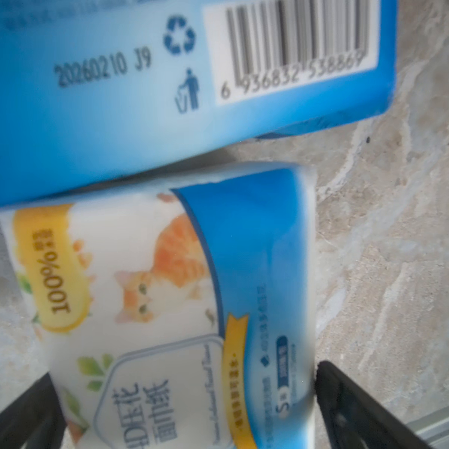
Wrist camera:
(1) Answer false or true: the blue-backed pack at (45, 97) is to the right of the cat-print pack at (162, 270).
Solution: false
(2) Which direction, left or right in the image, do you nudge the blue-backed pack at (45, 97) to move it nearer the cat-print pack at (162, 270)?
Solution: right
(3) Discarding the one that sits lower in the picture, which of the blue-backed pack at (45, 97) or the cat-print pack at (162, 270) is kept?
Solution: the blue-backed pack
